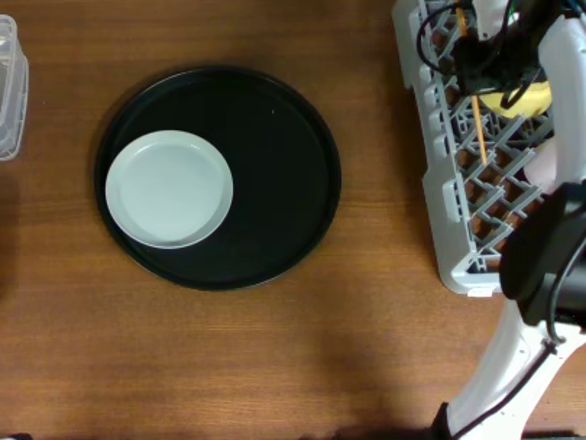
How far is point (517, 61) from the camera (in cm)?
70.8
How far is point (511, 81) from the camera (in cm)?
76.6
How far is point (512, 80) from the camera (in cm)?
75.8
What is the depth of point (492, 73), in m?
0.76
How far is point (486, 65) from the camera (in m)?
0.76
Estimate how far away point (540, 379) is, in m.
0.59
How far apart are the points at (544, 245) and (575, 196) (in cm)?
4.6
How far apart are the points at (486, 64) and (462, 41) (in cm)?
4.0
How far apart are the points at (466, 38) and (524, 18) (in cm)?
14.9
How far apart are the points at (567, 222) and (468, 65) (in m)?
0.33
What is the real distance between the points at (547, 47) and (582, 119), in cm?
9.9
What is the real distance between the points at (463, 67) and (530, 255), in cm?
30.7
